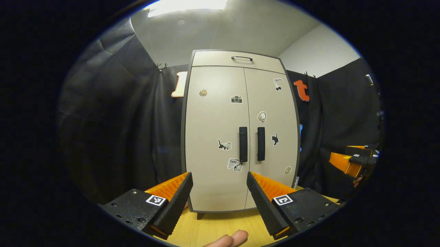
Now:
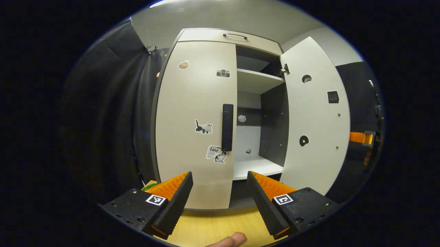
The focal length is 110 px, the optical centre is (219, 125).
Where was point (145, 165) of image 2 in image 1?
[164, 176]
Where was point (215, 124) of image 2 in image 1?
[233, 142]
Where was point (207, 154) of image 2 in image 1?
[228, 165]
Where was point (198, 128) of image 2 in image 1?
[220, 146]
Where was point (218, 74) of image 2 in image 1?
[232, 100]
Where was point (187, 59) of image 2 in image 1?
[205, 86]
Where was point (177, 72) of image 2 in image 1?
[199, 99]
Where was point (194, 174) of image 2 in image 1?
[217, 182]
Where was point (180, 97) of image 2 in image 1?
[204, 121]
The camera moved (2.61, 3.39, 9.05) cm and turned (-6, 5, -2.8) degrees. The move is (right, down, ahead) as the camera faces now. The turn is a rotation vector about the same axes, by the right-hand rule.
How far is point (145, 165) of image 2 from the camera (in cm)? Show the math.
In image 1: (164, 176)
Lens distortion: too large to triangulate
Estimated depth ≈ 66.7 cm
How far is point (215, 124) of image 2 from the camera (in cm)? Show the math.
In image 1: (233, 142)
Lens distortion: small
Corrected for the turn = (233, 142) rotated by (6, -5, 2.8) degrees = (223, 131)
Shift in x = 223 - 215 = 8 px, too small to triangulate
Estimated depth ≈ 31.5 cm
